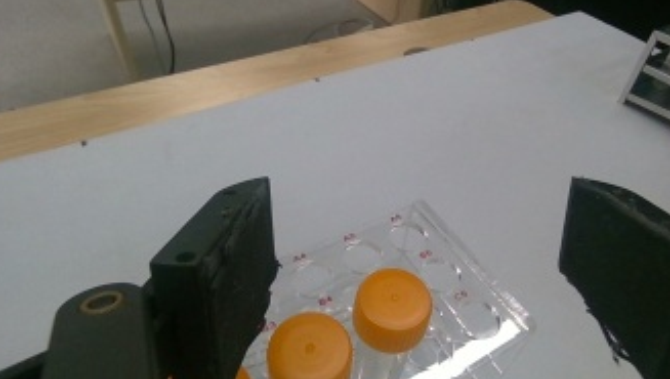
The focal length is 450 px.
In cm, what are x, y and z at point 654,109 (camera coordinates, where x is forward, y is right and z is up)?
(38.8, 29.7, 7.5)

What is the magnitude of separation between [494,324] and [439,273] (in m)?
0.030

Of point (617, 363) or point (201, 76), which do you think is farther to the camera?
point (201, 76)

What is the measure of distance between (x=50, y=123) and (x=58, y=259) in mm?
178

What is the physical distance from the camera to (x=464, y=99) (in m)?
0.411

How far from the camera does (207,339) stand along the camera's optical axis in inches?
2.81

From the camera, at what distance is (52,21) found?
6.643 feet

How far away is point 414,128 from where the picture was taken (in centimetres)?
37.6

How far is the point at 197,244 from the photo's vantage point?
74 mm

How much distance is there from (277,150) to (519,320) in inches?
9.12

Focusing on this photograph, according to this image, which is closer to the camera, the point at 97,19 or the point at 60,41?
the point at 60,41

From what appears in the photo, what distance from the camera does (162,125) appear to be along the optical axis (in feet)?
1.213

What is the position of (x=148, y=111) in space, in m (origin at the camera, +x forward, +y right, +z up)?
(0.418, -0.167, 0.070)

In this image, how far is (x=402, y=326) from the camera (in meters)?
0.113

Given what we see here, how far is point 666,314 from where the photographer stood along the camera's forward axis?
68 mm

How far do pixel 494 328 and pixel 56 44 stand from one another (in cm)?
216.2

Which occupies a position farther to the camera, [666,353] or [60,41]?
[60,41]

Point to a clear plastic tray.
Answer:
[451,310]
